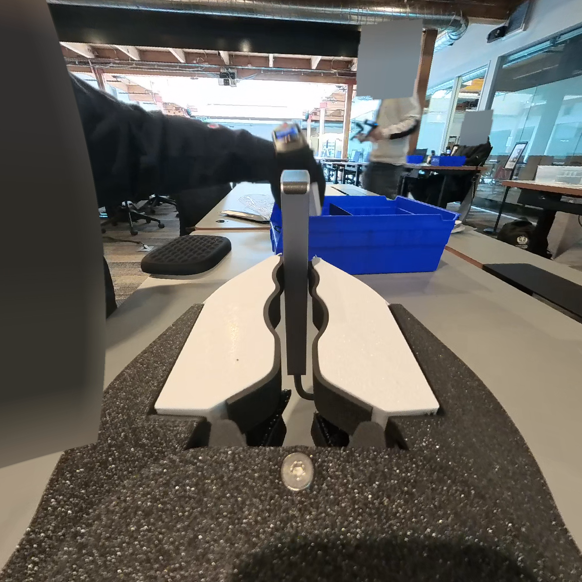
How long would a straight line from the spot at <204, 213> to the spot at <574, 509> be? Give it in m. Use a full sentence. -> Measured in 3D, the distance from the spot at <204, 213> to the spot at <574, 509> is 1.325 m.
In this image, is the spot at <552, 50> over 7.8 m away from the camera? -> No
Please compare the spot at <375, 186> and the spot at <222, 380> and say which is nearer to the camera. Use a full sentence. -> Between the spot at <375, 186> and the spot at <222, 380>, the lens is nearest to the spot at <222, 380>.
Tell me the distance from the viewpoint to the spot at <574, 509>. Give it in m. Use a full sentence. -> From the viewpoint of this photo, the spot at <574, 509> is 0.161 m away.
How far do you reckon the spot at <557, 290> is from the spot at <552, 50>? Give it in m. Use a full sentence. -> The spot at <557, 290> and the spot at <552, 50> sit about 5.612 m from each other.
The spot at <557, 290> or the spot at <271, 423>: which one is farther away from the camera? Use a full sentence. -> Depth comparison of the spot at <557, 290> and the spot at <271, 423>: the farther is the spot at <557, 290>.
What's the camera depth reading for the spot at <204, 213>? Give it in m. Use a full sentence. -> From the lens, the spot at <204, 213> is about 1.260 m away.
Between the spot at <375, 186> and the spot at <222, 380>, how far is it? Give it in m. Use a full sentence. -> The 3D distance between the spot at <222, 380> and the spot at <375, 186> comes to 2.923 m.
